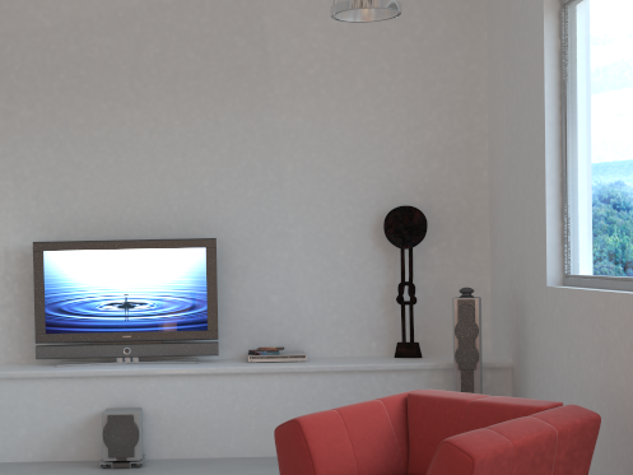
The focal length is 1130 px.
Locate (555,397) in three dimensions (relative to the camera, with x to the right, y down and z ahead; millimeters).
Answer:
(1470, 993, 7066)

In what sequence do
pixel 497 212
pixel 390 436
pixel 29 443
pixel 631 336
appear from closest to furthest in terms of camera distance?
pixel 390 436, pixel 631 336, pixel 29 443, pixel 497 212

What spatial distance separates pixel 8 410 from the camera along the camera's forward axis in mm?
7820

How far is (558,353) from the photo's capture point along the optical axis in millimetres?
7007

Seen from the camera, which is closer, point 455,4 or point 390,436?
point 390,436

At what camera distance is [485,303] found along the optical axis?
344 inches

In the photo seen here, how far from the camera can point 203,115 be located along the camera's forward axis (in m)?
8.57

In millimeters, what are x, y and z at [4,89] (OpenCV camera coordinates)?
(-2359, -1120, 8450)

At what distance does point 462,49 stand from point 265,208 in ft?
6.29

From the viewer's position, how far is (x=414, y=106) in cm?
871

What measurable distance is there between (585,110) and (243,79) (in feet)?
9.10

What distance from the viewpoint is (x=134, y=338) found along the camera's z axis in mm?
8256

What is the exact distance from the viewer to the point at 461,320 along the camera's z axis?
7758 millimetres

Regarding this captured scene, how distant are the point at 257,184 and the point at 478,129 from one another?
172 cm

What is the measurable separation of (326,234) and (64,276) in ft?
6.57

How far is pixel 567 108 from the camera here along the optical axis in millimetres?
7200

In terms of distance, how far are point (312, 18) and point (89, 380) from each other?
3188mm

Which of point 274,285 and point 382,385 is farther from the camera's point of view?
point 274,285

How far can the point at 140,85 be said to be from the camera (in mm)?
8532

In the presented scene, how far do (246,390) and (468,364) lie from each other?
1.55 meters

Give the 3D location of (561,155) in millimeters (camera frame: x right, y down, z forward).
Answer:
(1524, -505, 7263)

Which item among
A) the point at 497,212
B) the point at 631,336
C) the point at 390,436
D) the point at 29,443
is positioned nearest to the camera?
the point at 390,436
